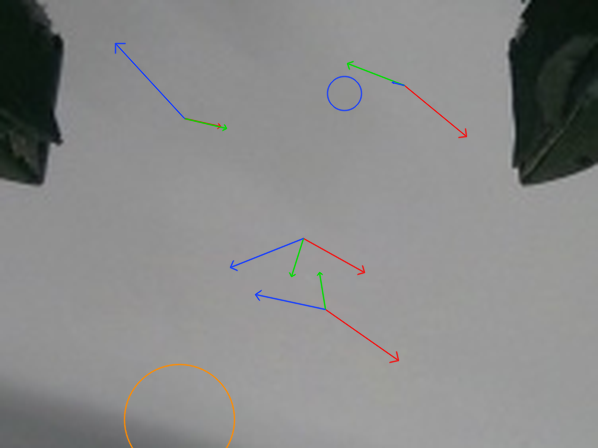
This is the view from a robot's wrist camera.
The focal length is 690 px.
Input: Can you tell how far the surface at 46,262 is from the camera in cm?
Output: 19.0 cm
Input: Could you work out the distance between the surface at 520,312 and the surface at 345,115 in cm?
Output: 11.1 cm
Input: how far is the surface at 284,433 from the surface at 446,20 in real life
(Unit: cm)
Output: 15.4 cm
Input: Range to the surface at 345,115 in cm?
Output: 19.0 cm
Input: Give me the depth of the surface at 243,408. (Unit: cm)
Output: 24.0 cm
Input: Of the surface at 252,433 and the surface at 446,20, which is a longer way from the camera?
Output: The surface at 252,433
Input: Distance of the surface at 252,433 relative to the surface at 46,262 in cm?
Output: 9.9 cm
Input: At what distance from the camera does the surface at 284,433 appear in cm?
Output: 25.2 cm
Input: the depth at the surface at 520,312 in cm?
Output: 25.1 cm
